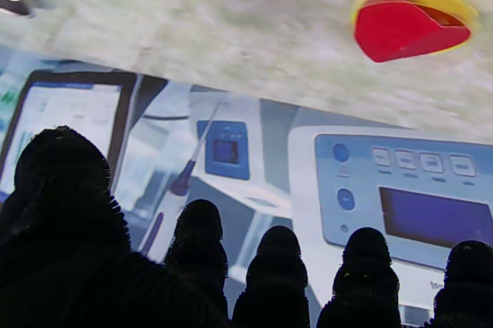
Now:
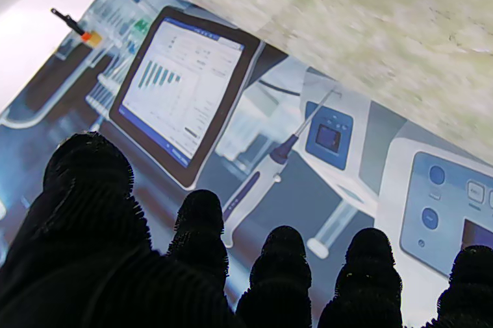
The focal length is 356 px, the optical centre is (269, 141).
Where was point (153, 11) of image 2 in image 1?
[20, 80]
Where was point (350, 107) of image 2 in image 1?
[240, 113]
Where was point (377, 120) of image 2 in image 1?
[270, 118]
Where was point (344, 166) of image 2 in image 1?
[248, 175]
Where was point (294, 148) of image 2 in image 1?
[193, 173]
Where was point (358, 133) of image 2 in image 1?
[254, 136]
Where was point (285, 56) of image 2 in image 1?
[164, 82]
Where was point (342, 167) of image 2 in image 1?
[246, 177]
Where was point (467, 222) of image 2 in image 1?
[382, 189]
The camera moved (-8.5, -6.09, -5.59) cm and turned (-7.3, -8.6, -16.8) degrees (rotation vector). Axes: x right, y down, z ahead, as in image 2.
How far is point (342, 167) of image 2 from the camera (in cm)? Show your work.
In image 1: (246, 177)
Lens distortion: small
Without the rotation = (246, 177) rotated by (7.3, 8.6, 16.8) degrees = (296, 132)
Parallax in x = 296 - 342 = -46 px
Pixels from centre = 296 - 269 = 27 px
Depth = (focal length * move right - pixels from centre * move ahead) / parallax = (356 * (-8.5) - 27 * (-5.59)) / (-46) = (-3026 - (-150.93)) / (-46) = -2875.07 / (-46) = 62.5 cm
